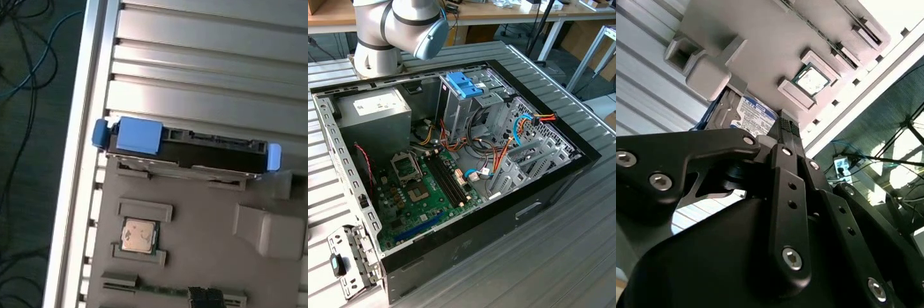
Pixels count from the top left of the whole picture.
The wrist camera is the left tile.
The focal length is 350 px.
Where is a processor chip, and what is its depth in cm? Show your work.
Pixel: (137, 235)
Opposite edges: (122, 233), (157, 238)
Size in pixels = √((157 − 122)² + (238 − 233)²) = 35 px
Physical size ≈ 3.6 cm
Depth = focal length × physical size ÷ size in pixels = 350 × 3.6 ÷ 35 = 36.0 cm
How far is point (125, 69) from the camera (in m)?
0.381
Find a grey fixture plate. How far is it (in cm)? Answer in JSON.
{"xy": [198, 219], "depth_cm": 36.7}
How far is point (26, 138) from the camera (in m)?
1.205
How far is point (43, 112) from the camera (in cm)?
120.9
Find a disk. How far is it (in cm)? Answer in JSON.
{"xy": [191, 150], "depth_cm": 22.2}
